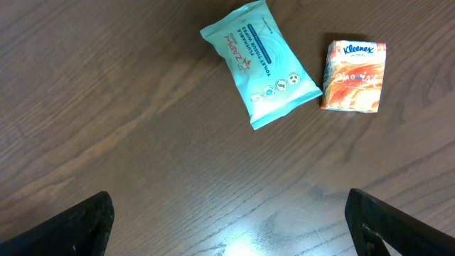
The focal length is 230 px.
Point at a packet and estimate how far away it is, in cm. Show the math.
Pixel: (356, 57)
Opposite edges: (351, 110), (356, 41)
Span in pixels = √((356 - 351)² + (110 - 41)²) = 69 px
Actual span ≈ 7.2 cm
Depth = focal length × actual span / span in pixels = 230 × 7.2 / 69 = 24.0 cm
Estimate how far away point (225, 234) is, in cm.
27.8
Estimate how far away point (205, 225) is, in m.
0.281
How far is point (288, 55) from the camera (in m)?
0.252
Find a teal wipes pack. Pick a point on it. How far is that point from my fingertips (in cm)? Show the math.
Where the fingertips would meet: at (224, 211), depth ≈ 9.5 cm
Teal wipes pack: at (275, 84), depth ≈ 25.1 cm
Ahead = object depth - fingertip depth = 25.1 - 9.5 = 15.6 cm
Right of the fingertips ≈ 5.5 cm
Down from the fingertips ≈ -8.0 cm
Distance = √(ahead² + right² + down²) = √(15.6² + 5.5² + (-8.0)²) = 18.4 cm
